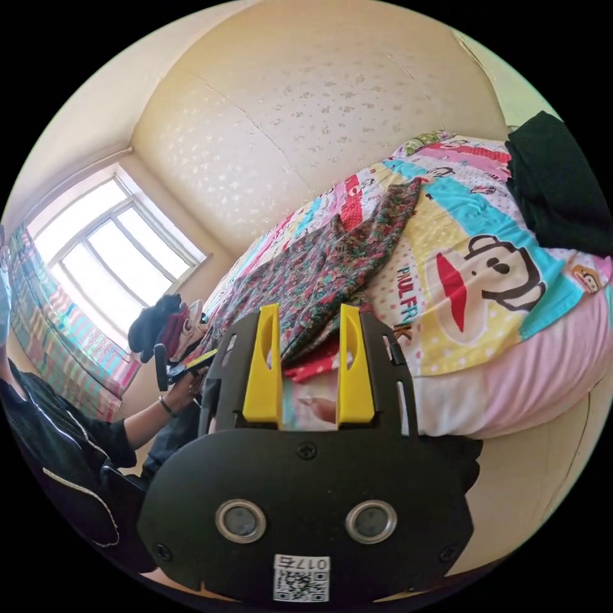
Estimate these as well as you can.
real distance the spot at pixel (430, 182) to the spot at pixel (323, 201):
970 millimeters.
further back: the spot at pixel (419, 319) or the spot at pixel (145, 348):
The spot at pixel (145, 348).
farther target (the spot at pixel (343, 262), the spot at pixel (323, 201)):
The spot at pixel (323, 201).
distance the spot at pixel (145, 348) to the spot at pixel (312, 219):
1180 millimeters.
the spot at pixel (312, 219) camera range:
1009 millimeters.
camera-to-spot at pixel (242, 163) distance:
1335 millimeters.
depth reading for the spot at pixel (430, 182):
414 millimeters.
